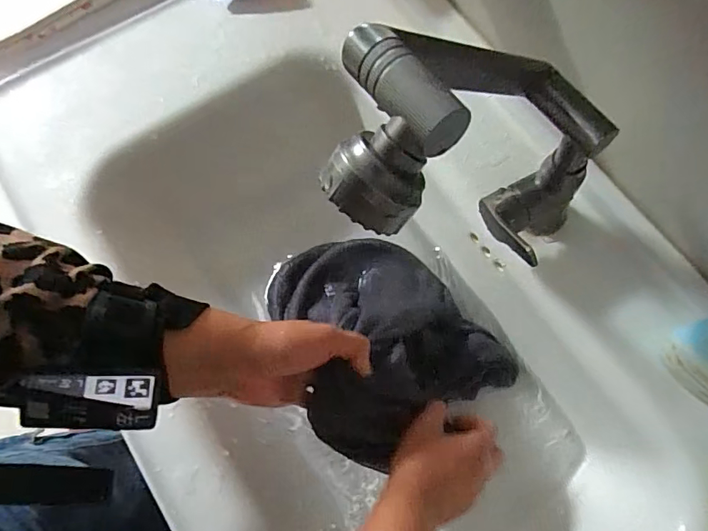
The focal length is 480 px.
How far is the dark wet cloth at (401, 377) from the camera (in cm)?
49.6
